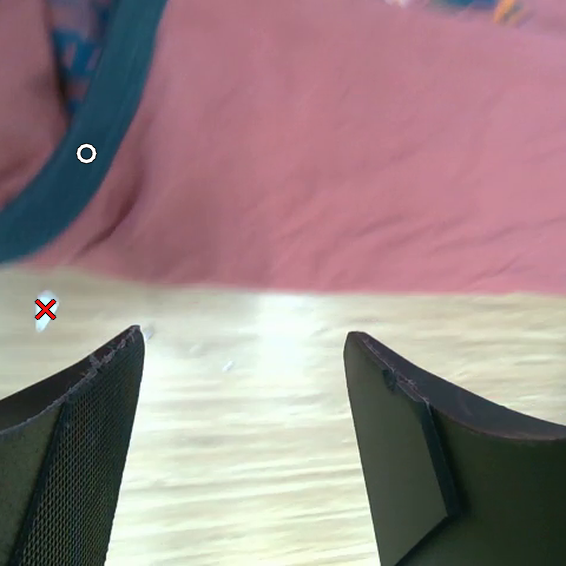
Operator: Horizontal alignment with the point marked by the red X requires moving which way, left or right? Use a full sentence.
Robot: The lateral correction needed for the point marked by the red X is to the left.
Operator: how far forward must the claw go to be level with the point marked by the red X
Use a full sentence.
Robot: Only counting the approach direction, the point marked by the red X is forward of the fingertip plane by 4.2 centimeters.
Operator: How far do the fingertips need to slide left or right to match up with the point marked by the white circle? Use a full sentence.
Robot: The lateral shift required before the jaws line up with the point marked by the white circle is 6.6 centimeters to the left.
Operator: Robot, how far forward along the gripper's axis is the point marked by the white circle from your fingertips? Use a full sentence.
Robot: Moving straight along its axis, the tool tip reaches the level of the point marked by the white circle after 8.2 centimeters.
